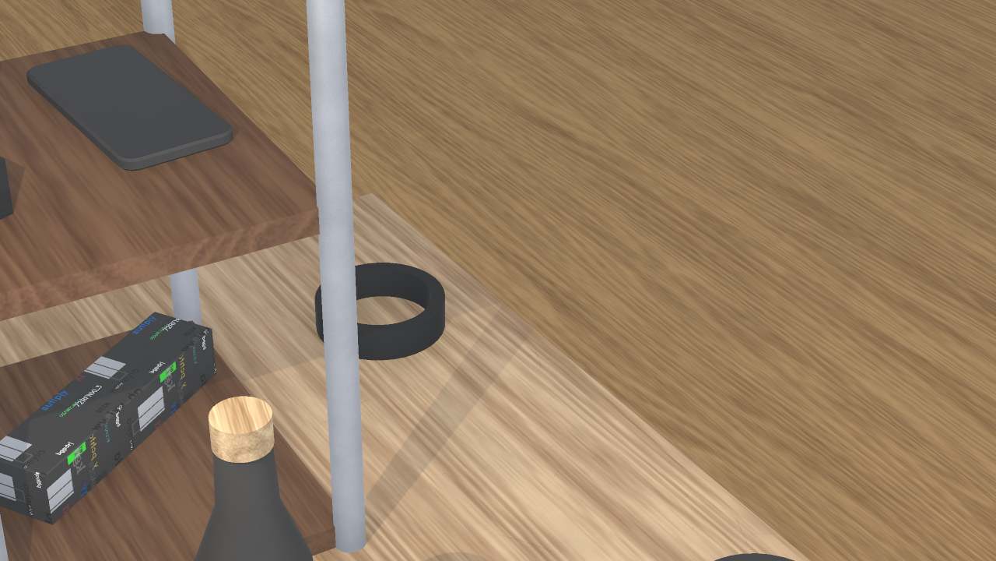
Between the spot at pixel (515, 449) and the spot at pixel (209, 66), which is at greater depth? Answer in JSON. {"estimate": "spot at pixel (209, 66)"}
Between the spot at pixel (858, 277) and the spot at pixel (304, 468), which is at greater depth? Answer in JSON. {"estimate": "spot at pixel (858, 277)"}
Between the spot at pixel (932, 509) and the phone at (129, 107), which is at greater depth? Answer in JSON. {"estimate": "spot at pixel (932, 509)"}
What's the depth of the box at (103, 416) in this frame, in inches? Answer in JSON. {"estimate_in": 44.6}
I want to know how far the spot at pixel (304, 468) is from the box at (103, 416). [inches] Answer in JSON. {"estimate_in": 5.2}
Please report the distance between the lens and the spot at pixel (291, 451). [inches] Answer in JSON. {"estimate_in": 46.0}
How far is the spot at pixel (206, 362) from where the picture was taken, in inches? Answer in JSON. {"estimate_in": 48.2}
